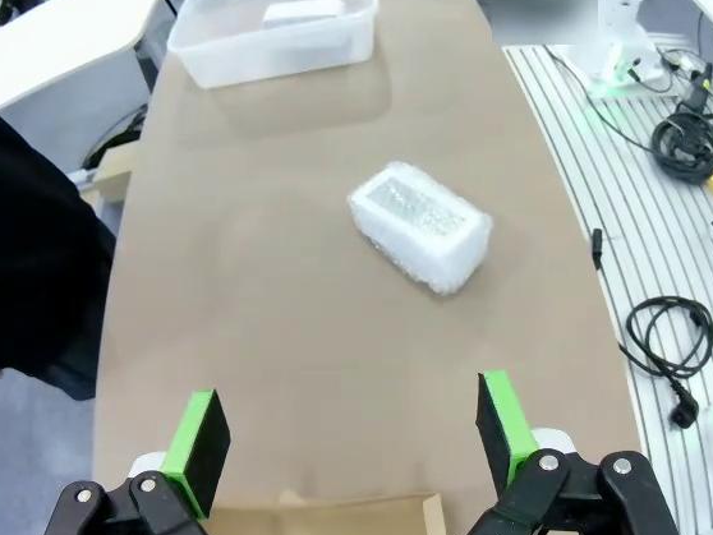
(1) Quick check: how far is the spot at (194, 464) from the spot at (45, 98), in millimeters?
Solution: 3169mm.
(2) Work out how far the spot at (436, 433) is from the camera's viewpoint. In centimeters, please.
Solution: 42.9cm.
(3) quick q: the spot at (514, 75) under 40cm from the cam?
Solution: No.
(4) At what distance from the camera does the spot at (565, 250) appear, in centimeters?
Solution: 50.1cm.
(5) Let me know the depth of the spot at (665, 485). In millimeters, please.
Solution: 471mm.
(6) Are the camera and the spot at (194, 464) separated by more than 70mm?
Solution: Yes.
